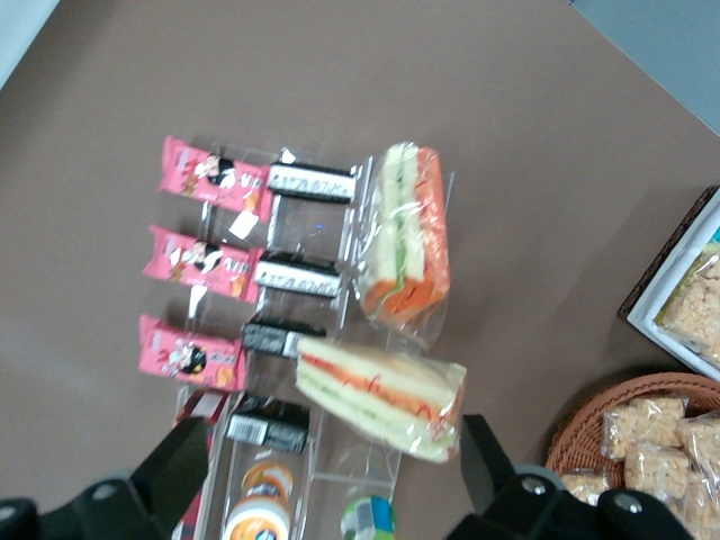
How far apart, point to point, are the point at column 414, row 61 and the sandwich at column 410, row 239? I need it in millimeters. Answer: Somewhere around 308 mm.
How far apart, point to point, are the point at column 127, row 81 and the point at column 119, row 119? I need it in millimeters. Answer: Somewhere around 43 mm.
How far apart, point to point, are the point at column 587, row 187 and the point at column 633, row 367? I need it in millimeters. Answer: Somewhere around 244 mm.
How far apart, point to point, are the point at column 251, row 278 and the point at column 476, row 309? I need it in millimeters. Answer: Somewhere around 274 mm.
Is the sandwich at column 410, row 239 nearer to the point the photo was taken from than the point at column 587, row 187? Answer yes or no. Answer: yes
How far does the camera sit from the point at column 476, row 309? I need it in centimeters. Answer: About 54.0 cm.
